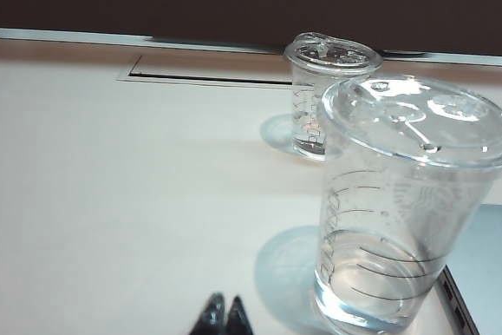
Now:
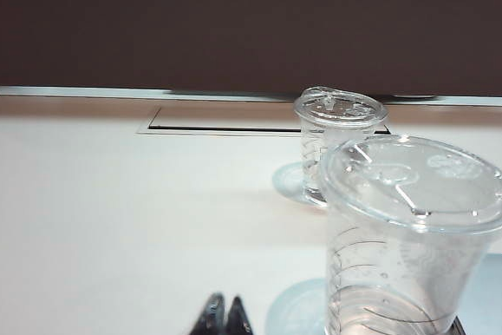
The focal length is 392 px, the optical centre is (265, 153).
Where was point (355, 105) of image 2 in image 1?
[349, 52]
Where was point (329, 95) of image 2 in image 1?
[322, 41]
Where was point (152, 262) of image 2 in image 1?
[137, 208]
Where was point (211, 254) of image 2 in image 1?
[198, 202]
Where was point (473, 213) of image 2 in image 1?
[483, 148]
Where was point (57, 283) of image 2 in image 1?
[38, 228]
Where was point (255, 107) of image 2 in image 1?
[240, 58]
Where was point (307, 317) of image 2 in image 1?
[296, 261]
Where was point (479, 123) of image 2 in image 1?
[466, 81]
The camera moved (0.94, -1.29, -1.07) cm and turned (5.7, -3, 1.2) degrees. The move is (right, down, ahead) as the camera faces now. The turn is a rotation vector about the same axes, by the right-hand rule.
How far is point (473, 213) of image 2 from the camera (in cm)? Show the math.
Match in image 1: (483, 148)
Lens distortion: small
With the camera's turn undone = (483, 148) rotated by (-5.7, 3, -1.2) degrees = (512, 183)
Shift in x = 512 - 473 = 39 px
Pixels from centre = 512 - 265 = 247 px
Depth = (focal length * move right - pixels from centre * move ahead) / shift = (392 * 0.94 - 247 * (-1.07)) / 39 = (368.48 - (-264.29)) / 39 = 632.77 / 39 = 16.2 cm
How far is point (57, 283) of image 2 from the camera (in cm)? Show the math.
Match in image 1: (38, 228)
Lens distortion: small
With the camera's turn undone = (38, 228) rotated by (-5.7, 3, -1.2) degrees = (61, 271)
Shift in y = 271 - 283 = -12 px
Pixels from centre = 271 - 153 = 118 px
Depth = (focal length * move down - pixels from centre * move ahead) / shift = (392 * (-1.29) - 118 * (-1.07)) / (-12) = (-505.68 - (-126.26)) / (-12) = -379.42 / (-12) = 31.6 cm
